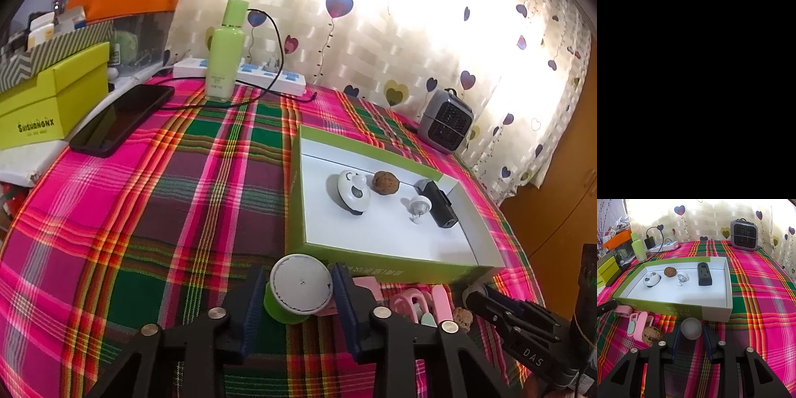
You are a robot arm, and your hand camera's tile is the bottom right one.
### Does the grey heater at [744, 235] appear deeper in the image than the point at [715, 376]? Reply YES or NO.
YES

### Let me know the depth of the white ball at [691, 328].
Somewhere near 115 millimetres.

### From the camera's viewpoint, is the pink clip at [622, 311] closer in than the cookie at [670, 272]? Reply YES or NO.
YES

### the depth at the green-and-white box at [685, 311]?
Maybe 127 millimetres.

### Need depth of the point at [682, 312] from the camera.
About 129 millimetres from the camera.

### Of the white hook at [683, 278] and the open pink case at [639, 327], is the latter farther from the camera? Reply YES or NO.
NO

